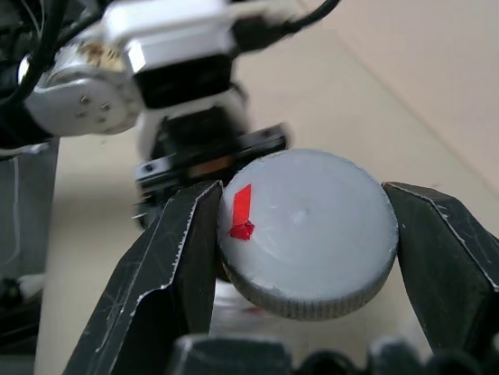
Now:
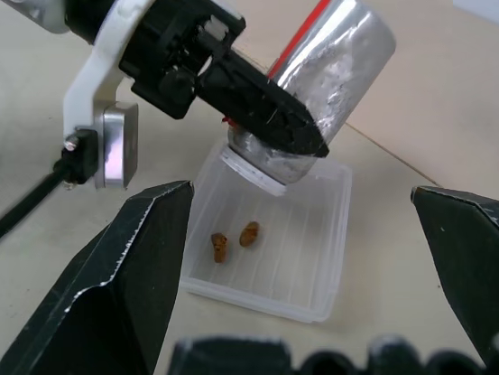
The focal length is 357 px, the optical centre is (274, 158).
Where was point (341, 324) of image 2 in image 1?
out of view
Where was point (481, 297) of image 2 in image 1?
on the gripper
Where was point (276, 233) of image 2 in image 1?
out of view
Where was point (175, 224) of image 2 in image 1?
on the gripper
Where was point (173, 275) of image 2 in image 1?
on the gripper
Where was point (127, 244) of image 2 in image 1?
on the gripper
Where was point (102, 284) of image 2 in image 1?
on the gripper
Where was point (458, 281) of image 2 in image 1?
on the gripper
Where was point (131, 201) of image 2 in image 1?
on the gripper
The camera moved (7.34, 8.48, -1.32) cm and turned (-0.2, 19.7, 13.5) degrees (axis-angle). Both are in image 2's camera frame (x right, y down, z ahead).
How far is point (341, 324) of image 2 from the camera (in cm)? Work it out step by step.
Match in image 1: out of view, so can't triangulate
Estimated depth ≈ 21.2 cm
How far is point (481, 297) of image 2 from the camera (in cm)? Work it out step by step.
Match in image 1: it moves with the camera, so can't triangulate
Estimated depth ≈ 7.3 cm
